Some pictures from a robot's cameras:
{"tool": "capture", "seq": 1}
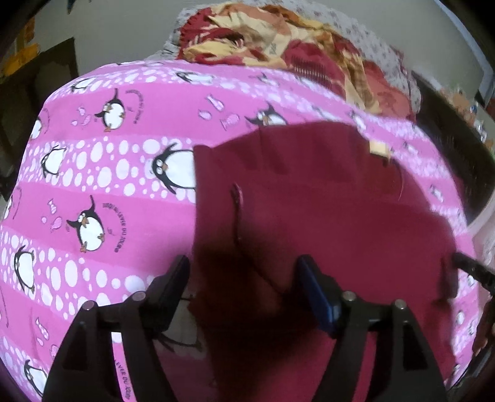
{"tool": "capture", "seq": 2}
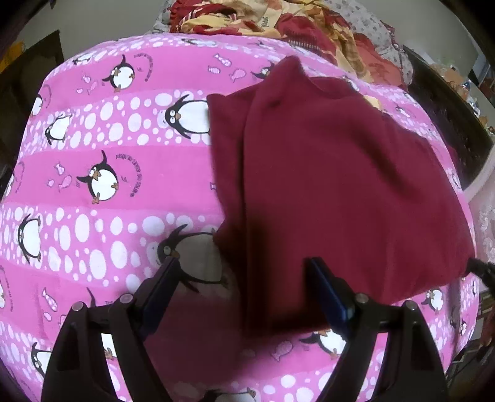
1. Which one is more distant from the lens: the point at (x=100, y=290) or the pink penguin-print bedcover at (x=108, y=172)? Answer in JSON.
{"result": "pink penguin-print bedcover at (x=108, y=172)"}
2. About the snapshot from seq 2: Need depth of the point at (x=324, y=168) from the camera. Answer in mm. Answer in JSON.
{"result_mm": 143}
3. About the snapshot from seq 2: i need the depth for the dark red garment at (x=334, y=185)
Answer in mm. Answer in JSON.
{"result_mm": 140}
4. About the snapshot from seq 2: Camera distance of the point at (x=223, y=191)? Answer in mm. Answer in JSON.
{"result_mm": 142}
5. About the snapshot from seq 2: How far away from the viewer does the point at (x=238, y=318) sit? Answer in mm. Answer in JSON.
{"result_mm": 125}
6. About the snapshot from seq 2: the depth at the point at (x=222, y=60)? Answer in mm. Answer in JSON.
{"result_mm": 173}
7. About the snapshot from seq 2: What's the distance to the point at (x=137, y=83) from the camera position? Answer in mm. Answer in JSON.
{"result_mm": 160}
